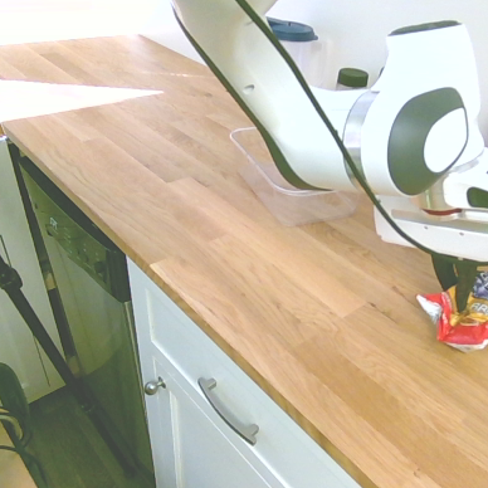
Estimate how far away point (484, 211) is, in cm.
49.9
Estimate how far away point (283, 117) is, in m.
0.457
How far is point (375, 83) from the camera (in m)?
0.431
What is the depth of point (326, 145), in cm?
44.1
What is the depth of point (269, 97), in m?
0.434
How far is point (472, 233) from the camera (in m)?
0.537
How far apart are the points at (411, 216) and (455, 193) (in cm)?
9.3
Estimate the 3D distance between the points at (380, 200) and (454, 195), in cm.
11.7
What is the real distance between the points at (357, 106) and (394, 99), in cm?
3.3
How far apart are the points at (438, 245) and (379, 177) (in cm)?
19.4
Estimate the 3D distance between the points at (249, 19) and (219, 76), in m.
0.097
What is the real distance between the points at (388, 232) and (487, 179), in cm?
16.1
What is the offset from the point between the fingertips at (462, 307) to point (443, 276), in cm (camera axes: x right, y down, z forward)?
-3.2, -4.1, -2.6
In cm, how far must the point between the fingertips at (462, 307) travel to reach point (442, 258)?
8.5
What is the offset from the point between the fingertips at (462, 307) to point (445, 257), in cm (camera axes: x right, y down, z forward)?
-3.6, -6.4, -4.7
